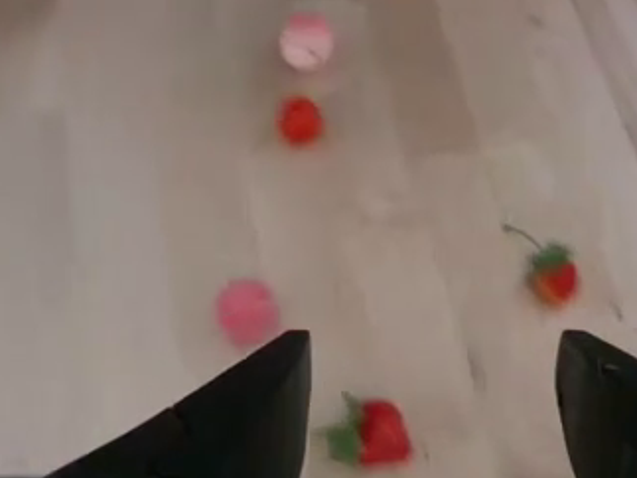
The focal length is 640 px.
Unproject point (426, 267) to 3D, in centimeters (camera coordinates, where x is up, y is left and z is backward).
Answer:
(-1.6, -6.0, -34.8)

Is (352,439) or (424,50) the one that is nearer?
(352,439)

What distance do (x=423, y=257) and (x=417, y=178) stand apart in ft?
0.16

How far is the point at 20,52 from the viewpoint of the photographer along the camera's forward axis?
0.40 m

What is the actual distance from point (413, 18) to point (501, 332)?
0.21 m

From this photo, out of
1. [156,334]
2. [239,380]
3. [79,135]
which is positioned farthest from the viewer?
[79,135]

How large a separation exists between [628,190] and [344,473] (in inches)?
9.14

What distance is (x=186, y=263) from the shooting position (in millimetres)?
348

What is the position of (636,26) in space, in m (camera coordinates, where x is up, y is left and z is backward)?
(0.145, -0.216, -0.416)

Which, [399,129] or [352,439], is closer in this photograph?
[352,439]

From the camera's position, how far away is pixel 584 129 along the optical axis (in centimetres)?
38.4

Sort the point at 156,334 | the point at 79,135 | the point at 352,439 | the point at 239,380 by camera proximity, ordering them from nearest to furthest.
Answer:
the point at 239,380, the point at 352,439, the point at 156,334, the point at 79,135

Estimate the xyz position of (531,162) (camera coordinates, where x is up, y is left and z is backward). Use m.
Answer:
(0.046, -0.128, -0.374)

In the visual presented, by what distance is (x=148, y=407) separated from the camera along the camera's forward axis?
0.32m

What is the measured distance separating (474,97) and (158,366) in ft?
0.79

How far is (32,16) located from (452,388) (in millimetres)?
336

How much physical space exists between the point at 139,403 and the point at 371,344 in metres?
0.12

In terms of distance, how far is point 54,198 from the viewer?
0.36m

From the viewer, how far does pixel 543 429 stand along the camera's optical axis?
0.31 meters

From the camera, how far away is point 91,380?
32.4 centimetres

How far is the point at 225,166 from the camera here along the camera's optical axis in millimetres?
372

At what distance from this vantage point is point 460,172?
14.61 inches
